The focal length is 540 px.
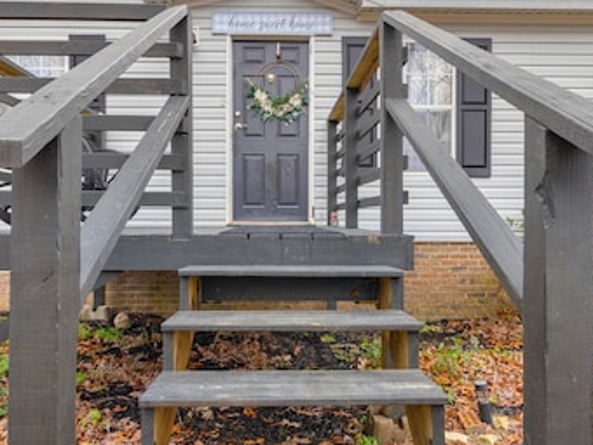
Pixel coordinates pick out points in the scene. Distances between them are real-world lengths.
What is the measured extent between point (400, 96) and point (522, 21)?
4.80m

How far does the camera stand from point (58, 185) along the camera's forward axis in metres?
1.16

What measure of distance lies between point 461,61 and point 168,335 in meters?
1.38

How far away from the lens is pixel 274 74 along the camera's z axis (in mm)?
6605

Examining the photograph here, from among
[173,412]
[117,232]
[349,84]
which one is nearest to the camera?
[117,232]

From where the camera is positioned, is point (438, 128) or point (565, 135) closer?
point (565, 135)

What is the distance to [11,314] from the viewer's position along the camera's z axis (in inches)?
45.1

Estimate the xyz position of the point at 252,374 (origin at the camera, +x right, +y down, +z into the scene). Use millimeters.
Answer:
(-166, 567, 2015)

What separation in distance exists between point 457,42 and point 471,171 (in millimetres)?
4987

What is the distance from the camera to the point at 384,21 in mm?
2769

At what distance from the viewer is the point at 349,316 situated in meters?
2.22

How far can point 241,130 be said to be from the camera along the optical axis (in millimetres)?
6630

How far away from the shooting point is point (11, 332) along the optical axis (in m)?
1.13

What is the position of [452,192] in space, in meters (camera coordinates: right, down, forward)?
(0.53, -0.10, 1.86)

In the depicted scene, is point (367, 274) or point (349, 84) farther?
point (349, 84)

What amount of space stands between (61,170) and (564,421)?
121 cm

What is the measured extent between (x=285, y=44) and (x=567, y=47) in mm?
3436

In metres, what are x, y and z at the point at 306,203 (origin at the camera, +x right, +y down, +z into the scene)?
(0.12, -0.23, 6.69)

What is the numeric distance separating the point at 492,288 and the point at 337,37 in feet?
11.6

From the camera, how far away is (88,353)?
182 inches

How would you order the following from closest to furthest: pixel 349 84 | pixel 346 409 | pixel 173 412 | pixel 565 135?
pixel 565 135
pixel 173 412
pixel 346 409
pixel 349 84

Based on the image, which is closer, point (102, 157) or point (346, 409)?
point (102, 157)

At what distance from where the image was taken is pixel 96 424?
330 cm
